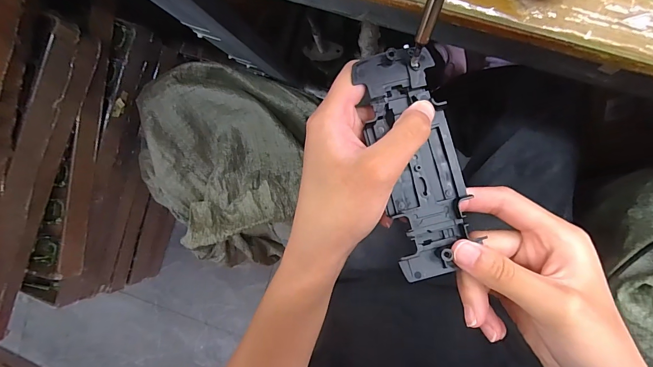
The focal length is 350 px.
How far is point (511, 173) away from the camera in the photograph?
45.1 centimetres

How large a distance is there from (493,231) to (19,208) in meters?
0.774

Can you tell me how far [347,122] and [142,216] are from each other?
91.5 centimetres

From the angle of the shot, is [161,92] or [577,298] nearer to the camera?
[577,298]

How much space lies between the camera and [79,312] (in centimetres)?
112.4

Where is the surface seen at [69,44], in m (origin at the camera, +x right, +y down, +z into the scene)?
(-0.443, -0.239, 0.595)

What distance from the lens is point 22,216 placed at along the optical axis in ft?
2.074

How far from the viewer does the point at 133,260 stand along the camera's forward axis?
959 millimetres

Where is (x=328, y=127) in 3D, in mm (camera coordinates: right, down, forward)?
(1, -30, 184)

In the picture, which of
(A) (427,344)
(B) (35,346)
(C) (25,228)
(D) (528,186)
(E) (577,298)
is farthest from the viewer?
(B) (35,346)

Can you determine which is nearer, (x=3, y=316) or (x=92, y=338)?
(x=3, y=316)

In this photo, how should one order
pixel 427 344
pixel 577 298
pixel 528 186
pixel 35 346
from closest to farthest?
pixel 577 298 → pixel 427 344 → pixel 528 186 → pixel 35 346

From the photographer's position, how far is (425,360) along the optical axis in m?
0.309

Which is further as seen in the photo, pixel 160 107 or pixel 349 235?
pixel 160 107

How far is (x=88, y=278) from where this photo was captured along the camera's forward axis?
82.0 cm

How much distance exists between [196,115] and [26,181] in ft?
1.033

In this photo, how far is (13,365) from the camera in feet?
3.614

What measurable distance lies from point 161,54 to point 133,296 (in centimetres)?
75.8

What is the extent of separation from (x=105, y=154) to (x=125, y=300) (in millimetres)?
602

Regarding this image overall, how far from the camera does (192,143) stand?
0.721m

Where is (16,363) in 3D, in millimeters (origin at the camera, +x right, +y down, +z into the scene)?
(-995, 577, 1108)

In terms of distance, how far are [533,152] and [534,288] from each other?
1.092 ft

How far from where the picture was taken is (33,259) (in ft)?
2.332
